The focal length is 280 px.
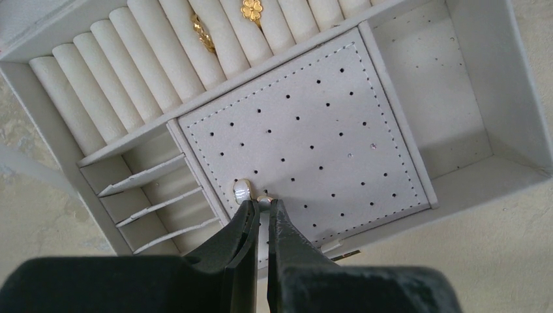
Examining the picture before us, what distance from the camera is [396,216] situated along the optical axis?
146mm

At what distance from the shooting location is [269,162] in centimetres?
14.8

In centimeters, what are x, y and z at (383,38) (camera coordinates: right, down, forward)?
(5.8, -6.7, 15.6)

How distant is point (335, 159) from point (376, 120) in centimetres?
2.7

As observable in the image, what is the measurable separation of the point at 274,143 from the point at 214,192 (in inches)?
1.71

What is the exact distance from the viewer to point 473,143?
16.3cm

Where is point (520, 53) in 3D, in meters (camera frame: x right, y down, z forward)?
(0.098, -0.043, 0.114)

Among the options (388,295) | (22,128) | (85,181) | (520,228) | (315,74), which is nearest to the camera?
(388,295)

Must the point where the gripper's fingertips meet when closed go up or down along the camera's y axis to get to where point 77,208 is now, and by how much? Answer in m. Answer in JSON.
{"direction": "down", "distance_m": 0.020}

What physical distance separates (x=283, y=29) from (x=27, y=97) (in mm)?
137

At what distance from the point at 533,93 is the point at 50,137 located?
23.1 centimetres

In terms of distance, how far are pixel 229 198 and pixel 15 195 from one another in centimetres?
24.2

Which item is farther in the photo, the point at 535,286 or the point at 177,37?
the point at 535,286

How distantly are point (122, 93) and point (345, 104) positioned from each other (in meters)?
0.12

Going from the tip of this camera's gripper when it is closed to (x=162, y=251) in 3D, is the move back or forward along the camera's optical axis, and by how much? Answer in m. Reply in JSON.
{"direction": "forward", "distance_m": 0.033}

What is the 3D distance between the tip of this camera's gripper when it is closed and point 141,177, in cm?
7.4

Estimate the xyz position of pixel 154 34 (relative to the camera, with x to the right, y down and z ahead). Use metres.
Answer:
(-0.065, -0.064, 0.143)

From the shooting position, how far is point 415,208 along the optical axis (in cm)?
14.3

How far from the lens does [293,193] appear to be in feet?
0.49

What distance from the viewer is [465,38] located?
0.471 ft

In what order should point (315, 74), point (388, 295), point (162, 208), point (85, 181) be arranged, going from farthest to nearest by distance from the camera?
point (162, 208)
point (85, 181)
point (315, 74)
point (388, 295)

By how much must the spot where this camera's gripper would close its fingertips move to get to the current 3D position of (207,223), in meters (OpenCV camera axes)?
(-0.034, 0.011, 0.010)

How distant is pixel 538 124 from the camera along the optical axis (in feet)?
0.40

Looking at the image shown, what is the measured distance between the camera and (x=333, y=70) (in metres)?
0.13

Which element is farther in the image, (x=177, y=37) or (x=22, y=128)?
(x=22, y=128)

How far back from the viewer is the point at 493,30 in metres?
0.12

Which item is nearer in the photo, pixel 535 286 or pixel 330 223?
pixel 330 223
